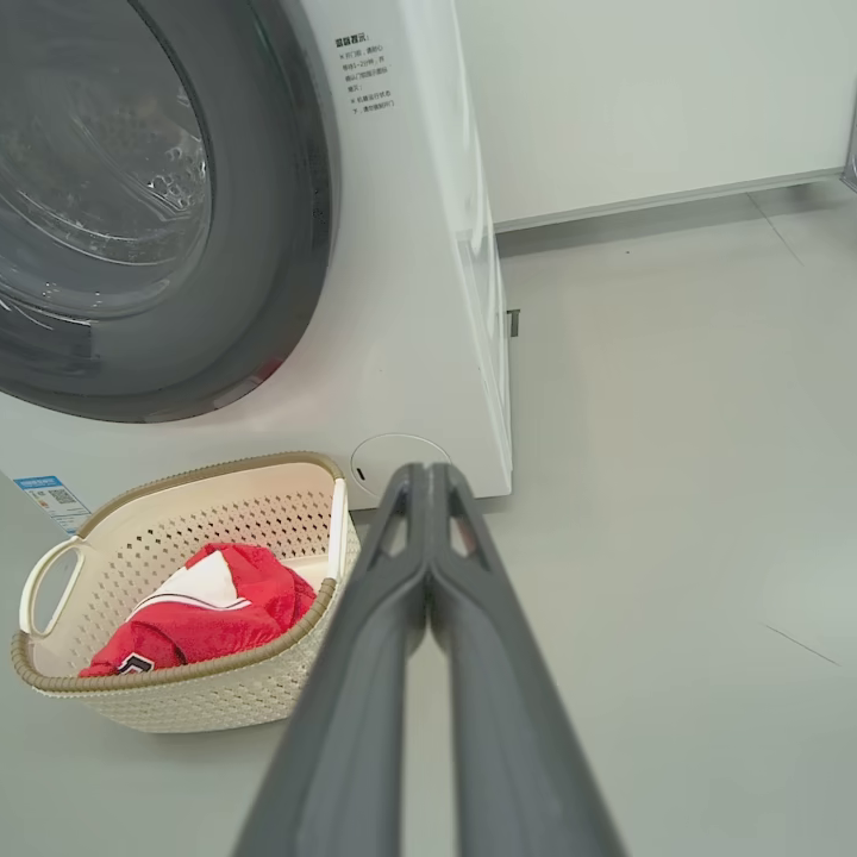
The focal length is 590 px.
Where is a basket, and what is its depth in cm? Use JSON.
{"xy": [258, 501], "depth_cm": 60.9}
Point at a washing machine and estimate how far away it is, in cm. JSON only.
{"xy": [137, 194], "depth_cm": 47.9}
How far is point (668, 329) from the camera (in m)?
0.819
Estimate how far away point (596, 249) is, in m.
1.039
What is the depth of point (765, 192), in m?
1.046
